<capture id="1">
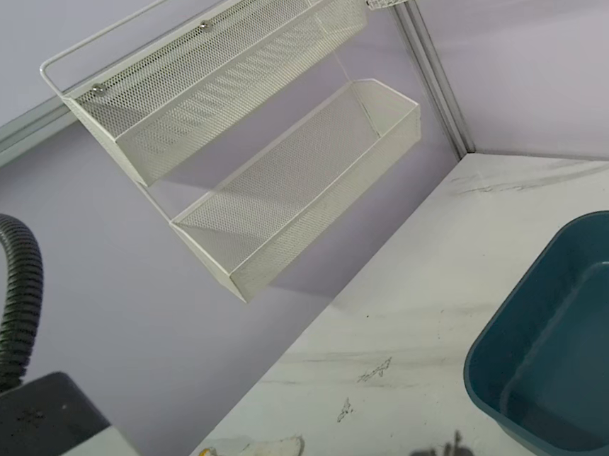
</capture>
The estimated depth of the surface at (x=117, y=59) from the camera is 62 cm.
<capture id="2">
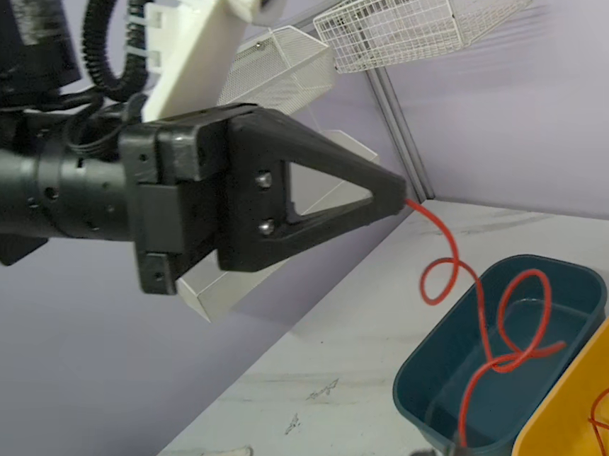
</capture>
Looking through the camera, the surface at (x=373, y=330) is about 72 cm away.
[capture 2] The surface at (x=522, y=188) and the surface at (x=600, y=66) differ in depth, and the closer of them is the surface at (x=600, y=66).
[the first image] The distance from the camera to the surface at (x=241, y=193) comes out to 69 cm.
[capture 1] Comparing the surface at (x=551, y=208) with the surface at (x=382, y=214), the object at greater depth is the surface at (x=382, y=214).
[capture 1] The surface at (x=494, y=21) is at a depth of 65 cm.
